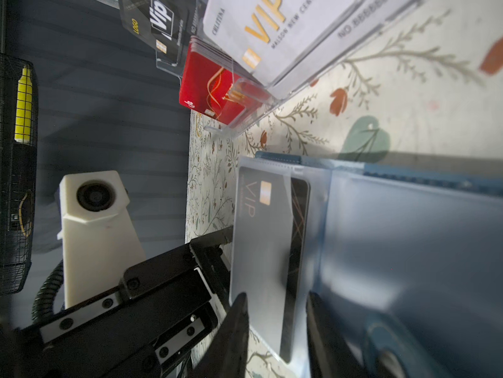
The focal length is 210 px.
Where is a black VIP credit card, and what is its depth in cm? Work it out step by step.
Location: (271, 209)
Edges: (258, 333), (274, 173)
Span in pixels = √((274 − 258)² + (333 − 173)²) = 161 px
Physical span ≈ 8.2 cm
Depth = focal length × physical span ÷ span in pixels = 210 × 8.2 ÷ 161 = 10.7 cm
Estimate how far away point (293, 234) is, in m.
0.098
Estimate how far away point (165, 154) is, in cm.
58.7
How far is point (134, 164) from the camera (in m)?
0.554
